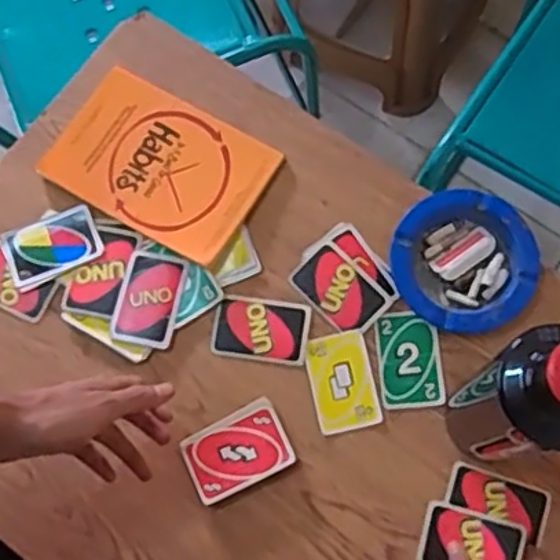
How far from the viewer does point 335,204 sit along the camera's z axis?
28.94 inches

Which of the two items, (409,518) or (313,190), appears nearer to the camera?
(409,518)

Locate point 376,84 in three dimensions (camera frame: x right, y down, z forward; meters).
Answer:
(0.170, -0.344, 1.382)

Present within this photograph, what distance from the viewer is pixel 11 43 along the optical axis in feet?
3.588

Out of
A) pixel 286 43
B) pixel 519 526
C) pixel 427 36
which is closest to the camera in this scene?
pixel 519 526

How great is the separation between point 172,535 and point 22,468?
14.1 centimetres

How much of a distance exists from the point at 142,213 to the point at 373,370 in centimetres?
25.7

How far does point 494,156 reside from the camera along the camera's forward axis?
3.290ft

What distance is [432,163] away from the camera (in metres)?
1.017

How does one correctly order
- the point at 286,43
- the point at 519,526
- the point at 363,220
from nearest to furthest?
the point at 519,526
the point at 363,220
the point at 286,43

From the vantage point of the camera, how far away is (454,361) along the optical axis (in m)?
0.702

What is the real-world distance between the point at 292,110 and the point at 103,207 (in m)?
0.201

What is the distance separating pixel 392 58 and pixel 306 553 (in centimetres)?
90.2

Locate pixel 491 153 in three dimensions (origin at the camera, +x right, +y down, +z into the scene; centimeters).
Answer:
(27.2, -16.3, 100.6)

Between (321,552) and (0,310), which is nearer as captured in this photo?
(321,552)

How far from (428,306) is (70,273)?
32.6 cm

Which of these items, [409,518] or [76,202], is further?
[76,202]

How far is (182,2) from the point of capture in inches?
42.98

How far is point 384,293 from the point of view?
716mm

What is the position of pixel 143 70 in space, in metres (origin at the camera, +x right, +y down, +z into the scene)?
(-0.134, -0.205, 0.779)

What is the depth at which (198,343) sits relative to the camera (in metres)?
0.715

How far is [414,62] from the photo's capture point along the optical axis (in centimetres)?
136.7

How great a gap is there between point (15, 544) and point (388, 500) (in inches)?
12.45
